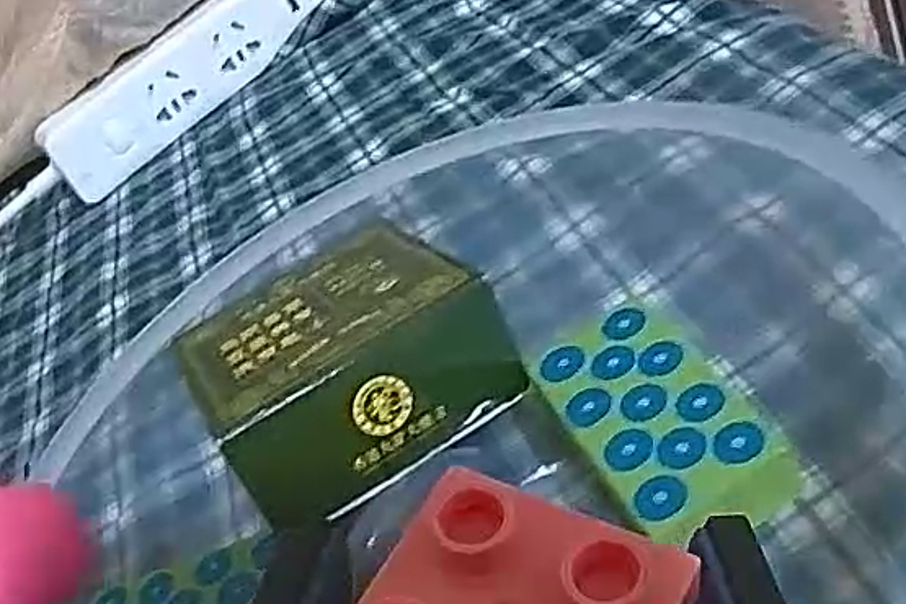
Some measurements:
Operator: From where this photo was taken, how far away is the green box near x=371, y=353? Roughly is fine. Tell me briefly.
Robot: The green box near x=371, y=353 lies at roughly 20 cm from the camera.
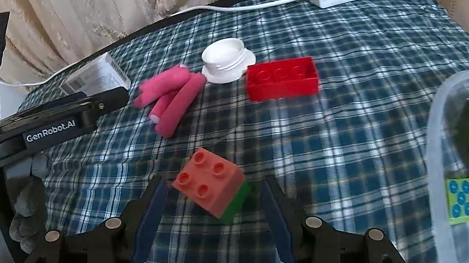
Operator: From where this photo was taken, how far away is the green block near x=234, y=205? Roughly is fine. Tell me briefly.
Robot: The green block near x=234, y=205 lies at roughly 14 cm from the camera.
